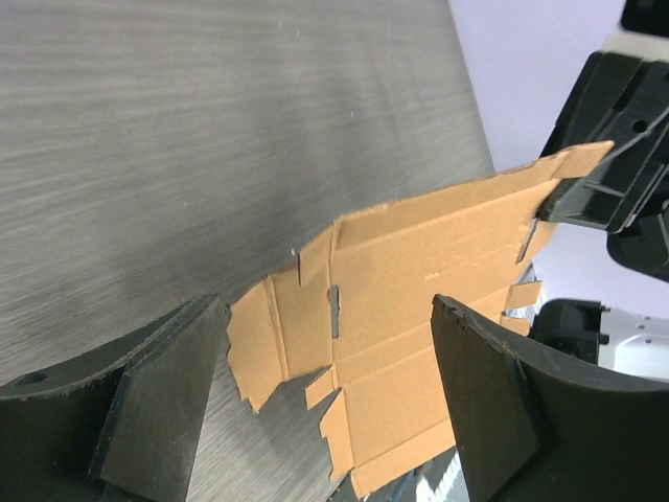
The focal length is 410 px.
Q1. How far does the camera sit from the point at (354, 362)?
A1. approximately 8.7 in

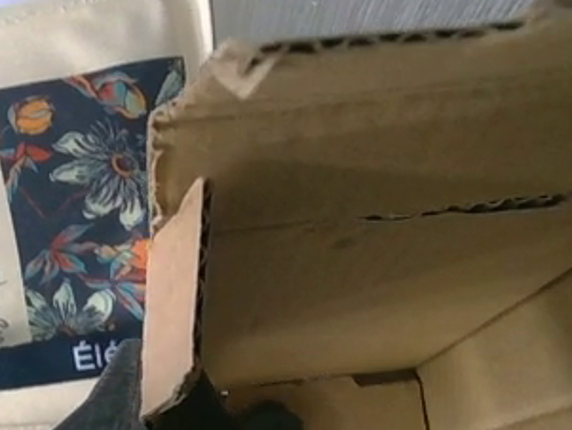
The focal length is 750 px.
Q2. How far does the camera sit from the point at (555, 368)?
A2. approximately 6.2 in

